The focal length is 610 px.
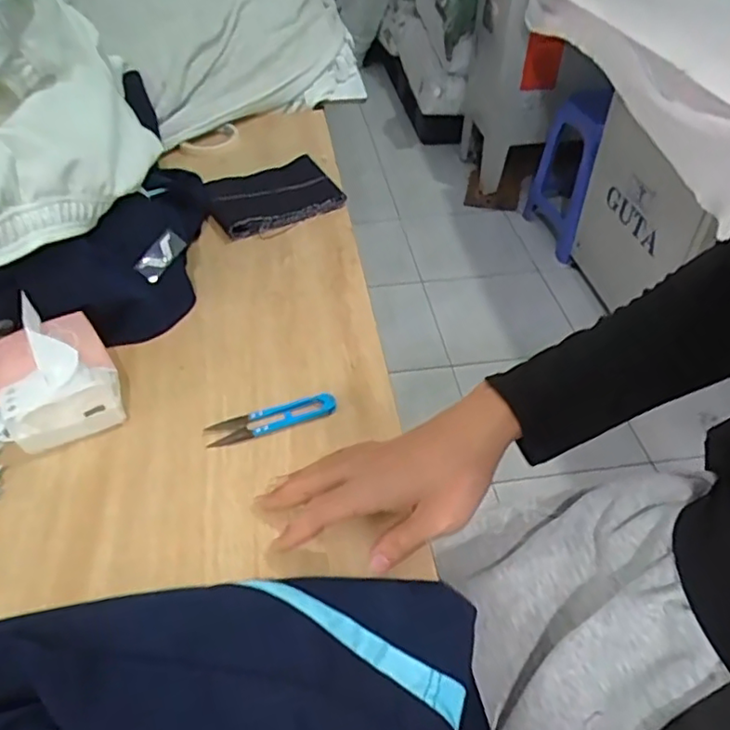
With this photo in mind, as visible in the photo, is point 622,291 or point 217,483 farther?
point 622,291

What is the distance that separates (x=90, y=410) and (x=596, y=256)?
1651 mm

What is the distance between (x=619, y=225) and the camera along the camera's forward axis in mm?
1719

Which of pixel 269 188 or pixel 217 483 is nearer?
pixel 217 483

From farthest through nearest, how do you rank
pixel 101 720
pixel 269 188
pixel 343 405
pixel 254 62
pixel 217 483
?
pixel 254 62, pixel 269 188, pixel 343 405, pixel 217 483, pixel 101 720

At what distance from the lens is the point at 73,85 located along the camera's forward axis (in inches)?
25.64

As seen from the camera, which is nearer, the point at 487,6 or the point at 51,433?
the point at 51,433

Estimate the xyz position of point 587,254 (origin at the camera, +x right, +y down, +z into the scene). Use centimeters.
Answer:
(69.2, -34.2, 190.2)

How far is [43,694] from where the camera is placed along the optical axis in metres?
0.374

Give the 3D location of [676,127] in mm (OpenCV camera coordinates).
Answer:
(609, -464, 1195)

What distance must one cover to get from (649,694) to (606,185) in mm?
1657

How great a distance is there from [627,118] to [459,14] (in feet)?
2.678

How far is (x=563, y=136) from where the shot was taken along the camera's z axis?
209.1cm

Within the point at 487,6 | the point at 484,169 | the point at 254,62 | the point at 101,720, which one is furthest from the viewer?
the point at 484,169

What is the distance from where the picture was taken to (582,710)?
0.401 meters

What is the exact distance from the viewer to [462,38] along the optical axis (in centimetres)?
216.2

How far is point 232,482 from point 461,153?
91.02 inches

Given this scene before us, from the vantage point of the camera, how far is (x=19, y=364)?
54.9 centimetres

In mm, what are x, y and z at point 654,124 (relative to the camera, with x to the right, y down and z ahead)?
(590, -490, 1247)

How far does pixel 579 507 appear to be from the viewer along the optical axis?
1.618 feet

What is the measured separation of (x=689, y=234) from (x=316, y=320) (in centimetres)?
116.7

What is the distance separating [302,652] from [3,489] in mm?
300

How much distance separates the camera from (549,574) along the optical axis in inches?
18.72
